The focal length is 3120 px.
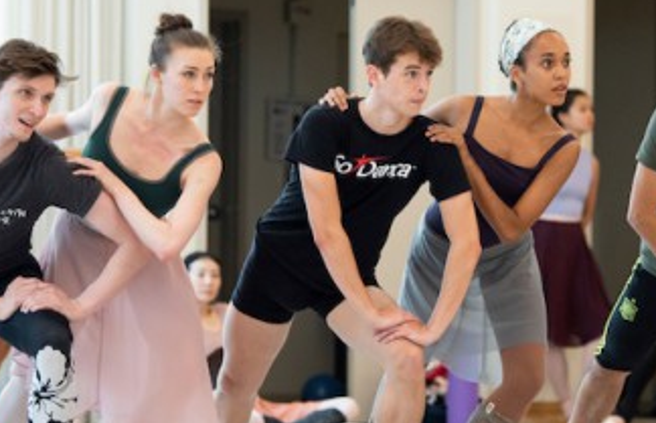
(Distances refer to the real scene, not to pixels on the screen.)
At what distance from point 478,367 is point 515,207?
0.64 m

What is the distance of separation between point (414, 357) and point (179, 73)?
39.5 inches

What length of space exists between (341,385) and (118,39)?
3.31 metres

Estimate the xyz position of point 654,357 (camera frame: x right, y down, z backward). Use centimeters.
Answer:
(155, 69, -1483)

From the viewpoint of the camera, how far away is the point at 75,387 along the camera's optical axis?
27.2ft

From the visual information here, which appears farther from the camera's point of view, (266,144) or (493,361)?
(266,144)

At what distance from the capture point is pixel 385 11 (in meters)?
15.6

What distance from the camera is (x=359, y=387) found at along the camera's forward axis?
50.5 ft

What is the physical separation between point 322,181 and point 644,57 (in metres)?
11.4

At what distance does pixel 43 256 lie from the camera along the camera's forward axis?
342 inches

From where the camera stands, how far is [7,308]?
814 cm

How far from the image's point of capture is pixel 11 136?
8.05 m

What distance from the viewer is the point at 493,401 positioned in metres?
8.79

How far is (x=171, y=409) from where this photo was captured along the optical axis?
858 cm

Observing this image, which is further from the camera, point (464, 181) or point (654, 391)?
point (654, 391)

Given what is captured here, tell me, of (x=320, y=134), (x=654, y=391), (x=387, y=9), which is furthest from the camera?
(x=654, y=391)

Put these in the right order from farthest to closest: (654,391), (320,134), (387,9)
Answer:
(654,391) > (387,9) > (320,134)

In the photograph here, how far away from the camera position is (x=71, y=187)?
815 cm

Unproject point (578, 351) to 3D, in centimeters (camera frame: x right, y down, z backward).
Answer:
(128, 72, -1600)

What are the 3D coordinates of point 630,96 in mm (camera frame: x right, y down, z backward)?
(1889, -720, -19447)

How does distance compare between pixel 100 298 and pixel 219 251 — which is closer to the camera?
pixel 100 298

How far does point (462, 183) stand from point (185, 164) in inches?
30.5

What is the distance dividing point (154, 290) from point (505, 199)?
39.4 inches
